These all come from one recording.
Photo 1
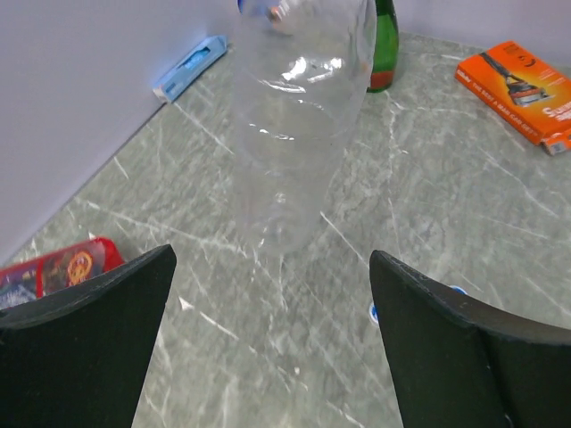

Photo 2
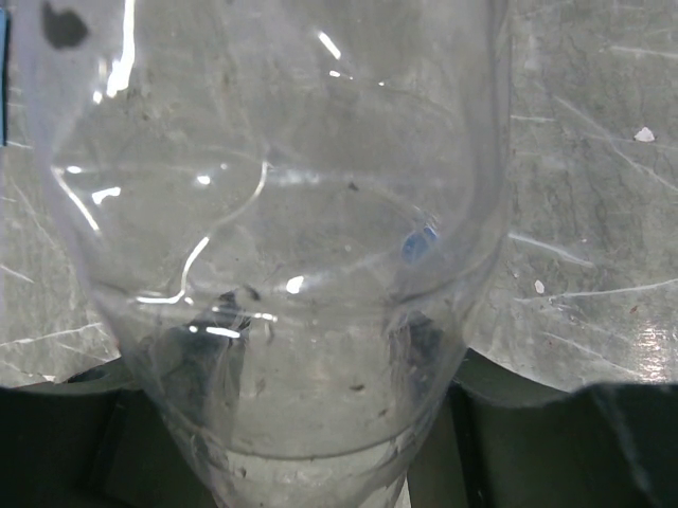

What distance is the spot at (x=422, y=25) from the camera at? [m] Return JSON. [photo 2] {"value_m": 0.298}
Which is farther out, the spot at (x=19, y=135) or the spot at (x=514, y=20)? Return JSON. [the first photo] {"value": "spot at (x=514, y=20)"}
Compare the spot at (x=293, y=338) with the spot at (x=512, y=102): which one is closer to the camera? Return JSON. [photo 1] {"value": "spot at (x=293, y=338)"}
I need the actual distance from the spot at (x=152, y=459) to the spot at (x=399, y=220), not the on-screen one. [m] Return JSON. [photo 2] {"value_m": 0.245}
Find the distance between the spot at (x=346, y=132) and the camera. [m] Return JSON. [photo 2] {"value_m": 0.315}
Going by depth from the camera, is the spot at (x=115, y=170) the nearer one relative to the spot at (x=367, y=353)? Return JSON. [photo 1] {"value": false}
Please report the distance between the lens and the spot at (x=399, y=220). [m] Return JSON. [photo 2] {"value_m": 0.296}
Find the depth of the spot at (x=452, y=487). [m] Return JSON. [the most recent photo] {"value_m": 0.073}
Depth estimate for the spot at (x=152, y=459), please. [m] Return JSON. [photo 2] {"value_m": 0.071}
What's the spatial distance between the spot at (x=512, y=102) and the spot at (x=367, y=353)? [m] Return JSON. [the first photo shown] {"value_m": 0.400}
